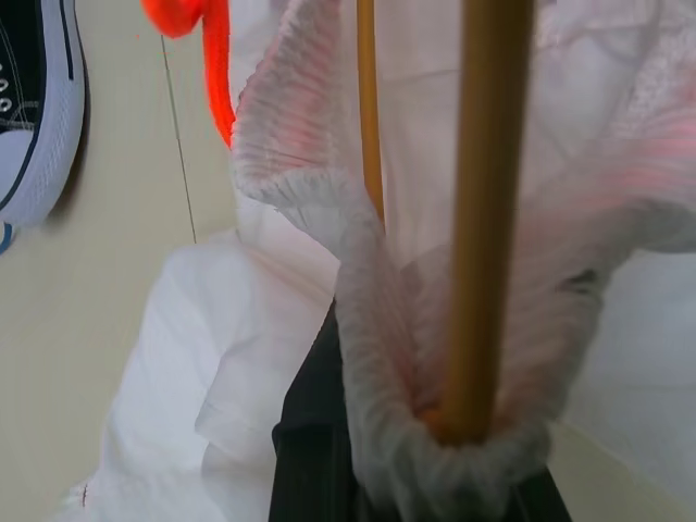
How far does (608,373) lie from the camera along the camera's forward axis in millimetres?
125

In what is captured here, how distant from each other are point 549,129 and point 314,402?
11.1cm

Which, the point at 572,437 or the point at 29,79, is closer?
the point at 572,437

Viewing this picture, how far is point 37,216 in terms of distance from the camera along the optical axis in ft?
1.021

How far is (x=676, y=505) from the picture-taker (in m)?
0.112

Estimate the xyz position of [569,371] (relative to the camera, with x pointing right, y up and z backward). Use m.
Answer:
(0.039, -0.019, -0.075)

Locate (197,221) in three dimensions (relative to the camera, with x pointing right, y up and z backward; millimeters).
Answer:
(-83, 23, -238)

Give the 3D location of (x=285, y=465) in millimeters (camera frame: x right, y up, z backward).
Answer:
(-9, -29, -61)

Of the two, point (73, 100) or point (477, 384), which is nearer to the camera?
point (477, 384)

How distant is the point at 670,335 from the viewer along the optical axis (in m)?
0.117

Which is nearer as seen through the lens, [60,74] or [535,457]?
[535,457]

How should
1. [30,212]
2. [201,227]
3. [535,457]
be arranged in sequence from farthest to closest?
[30,212]
[201,227]
[535,457]

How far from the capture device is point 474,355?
0.234ft

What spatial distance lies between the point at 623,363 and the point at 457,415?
3.35 inches

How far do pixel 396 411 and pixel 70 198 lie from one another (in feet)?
1.165

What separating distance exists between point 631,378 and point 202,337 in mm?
145

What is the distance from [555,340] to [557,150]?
0.073 meters

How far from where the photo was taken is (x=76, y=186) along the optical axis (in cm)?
32.6

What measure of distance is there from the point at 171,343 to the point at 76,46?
283mm

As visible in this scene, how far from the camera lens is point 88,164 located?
0.317 m

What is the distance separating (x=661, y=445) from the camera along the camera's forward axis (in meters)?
0.115

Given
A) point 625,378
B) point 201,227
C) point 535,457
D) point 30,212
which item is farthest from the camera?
point 30,212

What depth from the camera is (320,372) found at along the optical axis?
70mm
